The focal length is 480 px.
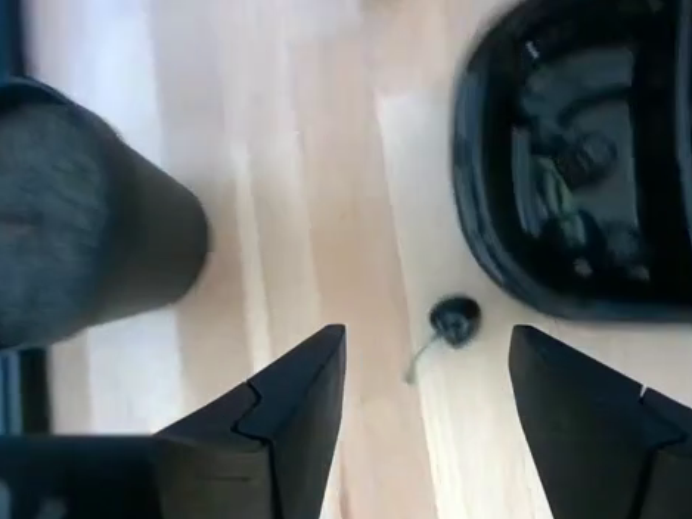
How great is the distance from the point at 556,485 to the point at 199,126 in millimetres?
285

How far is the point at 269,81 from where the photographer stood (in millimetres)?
292

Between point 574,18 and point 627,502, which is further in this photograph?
point 574,18

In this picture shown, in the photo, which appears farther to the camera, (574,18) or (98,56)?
(98,56)

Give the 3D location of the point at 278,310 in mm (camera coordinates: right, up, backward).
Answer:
(-38, -29, -275)

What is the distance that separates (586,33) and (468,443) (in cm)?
20.6

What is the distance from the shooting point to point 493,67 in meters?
0.205

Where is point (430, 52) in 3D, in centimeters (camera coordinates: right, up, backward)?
(4.7, 11.5, -26.1)

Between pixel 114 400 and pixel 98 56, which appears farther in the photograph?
pixel 98 56

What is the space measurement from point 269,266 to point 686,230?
0.208 m

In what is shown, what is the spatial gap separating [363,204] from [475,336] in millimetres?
93

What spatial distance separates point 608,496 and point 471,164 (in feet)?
0.522

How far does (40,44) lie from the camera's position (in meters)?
0.353

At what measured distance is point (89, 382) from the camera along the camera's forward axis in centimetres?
31.1

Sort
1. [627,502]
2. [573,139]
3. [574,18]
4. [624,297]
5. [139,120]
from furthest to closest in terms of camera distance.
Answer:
1. [139,120]
2. [573,139]
3. [574,18]
4. [624,297]
5. [627,502]

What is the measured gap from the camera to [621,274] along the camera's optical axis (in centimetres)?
20.5

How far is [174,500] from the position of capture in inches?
1.56

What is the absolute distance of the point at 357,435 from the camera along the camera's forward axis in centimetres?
25.3

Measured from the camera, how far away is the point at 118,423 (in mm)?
302

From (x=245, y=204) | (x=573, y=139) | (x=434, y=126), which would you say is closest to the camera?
(x=573, y=139)

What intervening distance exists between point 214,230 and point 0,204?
0.332 feet

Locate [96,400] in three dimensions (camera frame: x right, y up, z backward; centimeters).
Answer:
(-15.4, -8.8, -30.8)

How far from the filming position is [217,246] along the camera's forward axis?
29.2cm
